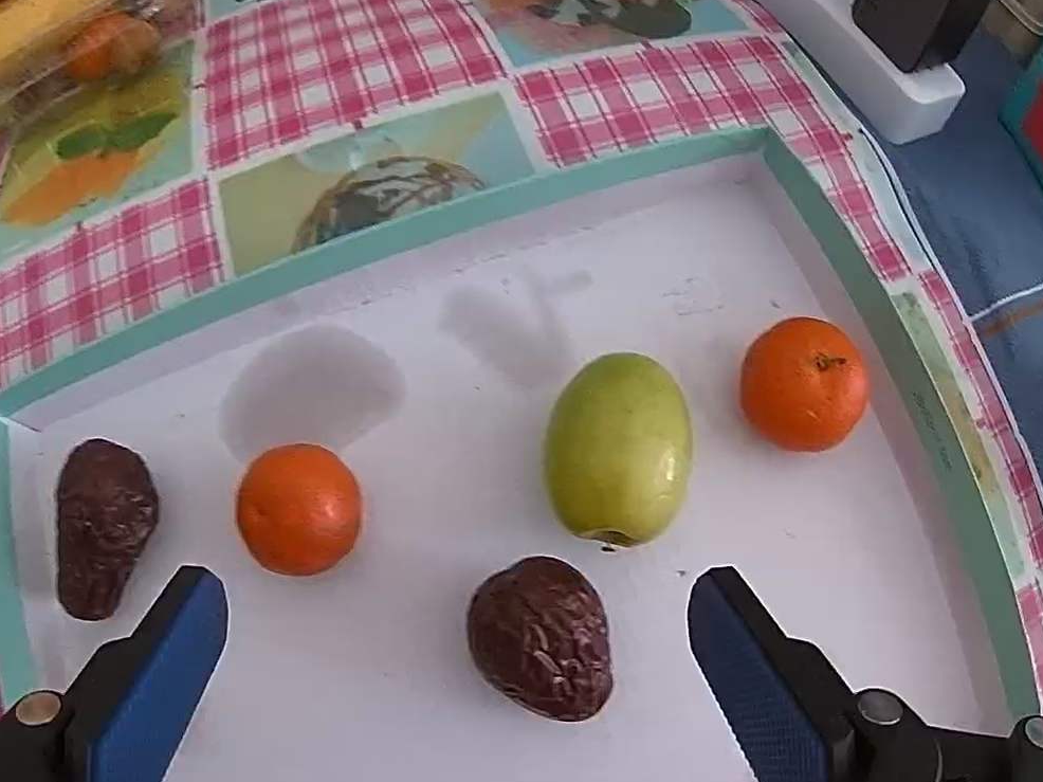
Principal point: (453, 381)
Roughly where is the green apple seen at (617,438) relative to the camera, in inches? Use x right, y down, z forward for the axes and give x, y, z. [1.5, 0.4, 6.0]
